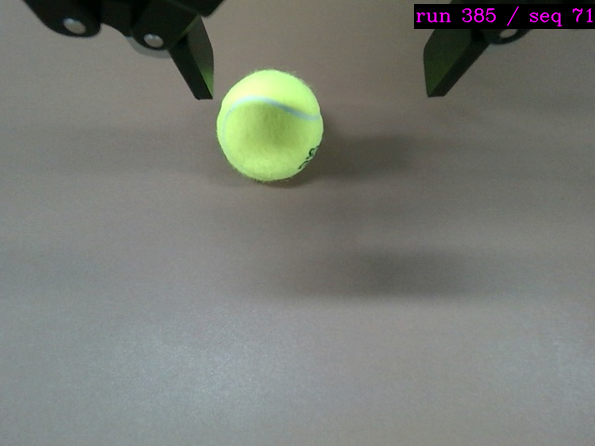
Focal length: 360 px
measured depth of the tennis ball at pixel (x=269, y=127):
20.8 cm
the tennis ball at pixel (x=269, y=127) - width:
6.9 cm
